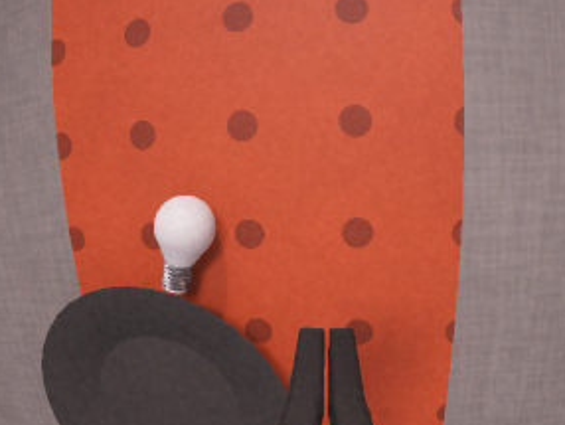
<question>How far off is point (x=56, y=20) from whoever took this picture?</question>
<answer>Roughly 0.210 metres.</answer>
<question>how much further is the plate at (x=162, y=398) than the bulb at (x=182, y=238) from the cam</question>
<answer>0.051 metres farther.</answer>
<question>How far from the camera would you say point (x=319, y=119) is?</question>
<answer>I'd say 0.198 metres.</answer>
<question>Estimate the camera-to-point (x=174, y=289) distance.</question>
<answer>Its depth is about 0.207 metres.</answer>
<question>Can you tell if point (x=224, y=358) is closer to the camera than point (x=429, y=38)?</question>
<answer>Nope</answer>
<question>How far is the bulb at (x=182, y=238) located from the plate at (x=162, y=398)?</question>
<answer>It comes to 0.113 metres.</answer>
